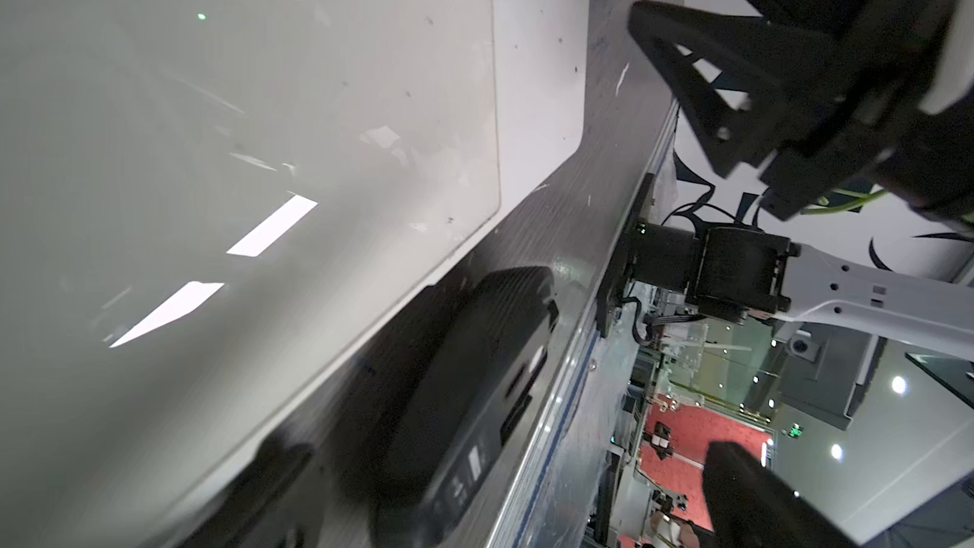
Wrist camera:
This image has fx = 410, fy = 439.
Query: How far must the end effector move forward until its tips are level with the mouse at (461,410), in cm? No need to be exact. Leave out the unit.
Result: 2
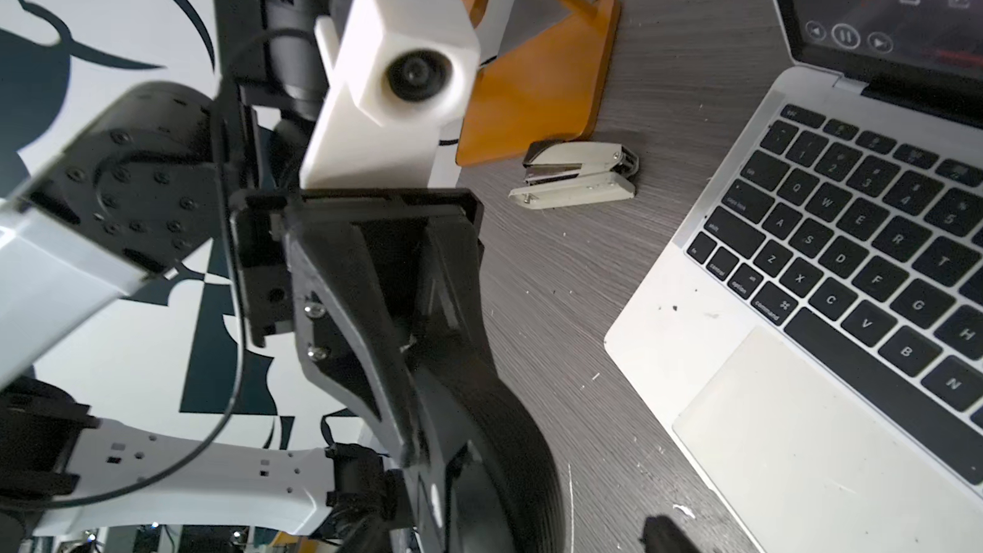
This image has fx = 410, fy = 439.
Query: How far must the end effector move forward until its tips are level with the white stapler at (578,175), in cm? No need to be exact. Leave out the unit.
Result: 33
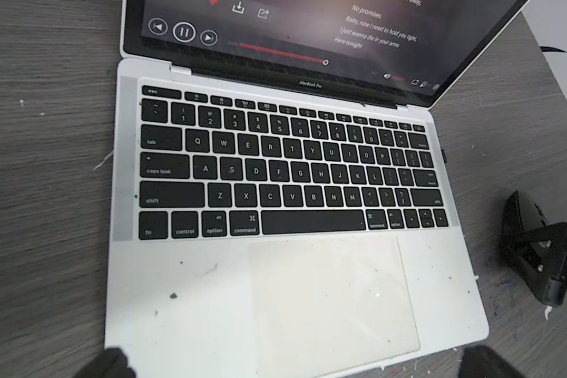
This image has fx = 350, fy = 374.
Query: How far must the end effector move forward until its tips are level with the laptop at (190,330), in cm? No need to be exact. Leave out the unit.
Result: 9
